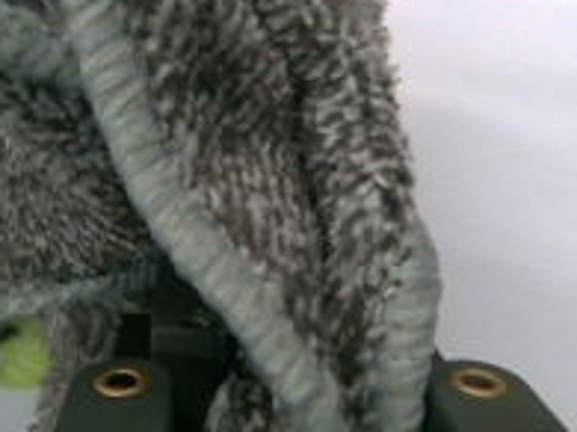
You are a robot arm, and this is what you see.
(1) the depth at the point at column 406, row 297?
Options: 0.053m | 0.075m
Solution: 0.075m
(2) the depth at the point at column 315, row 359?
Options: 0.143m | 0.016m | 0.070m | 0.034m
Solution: 0.070m
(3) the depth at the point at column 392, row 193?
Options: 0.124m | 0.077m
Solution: 0.077m
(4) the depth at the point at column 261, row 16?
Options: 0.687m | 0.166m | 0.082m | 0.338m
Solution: 0.082m
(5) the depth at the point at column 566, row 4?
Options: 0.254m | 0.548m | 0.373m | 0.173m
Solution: 0.254m
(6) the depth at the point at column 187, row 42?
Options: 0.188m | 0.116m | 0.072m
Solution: 0.072m
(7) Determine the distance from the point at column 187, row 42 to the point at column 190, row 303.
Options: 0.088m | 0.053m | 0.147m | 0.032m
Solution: 0.032m
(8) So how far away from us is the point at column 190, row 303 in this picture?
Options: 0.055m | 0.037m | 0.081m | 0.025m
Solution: 0.081m
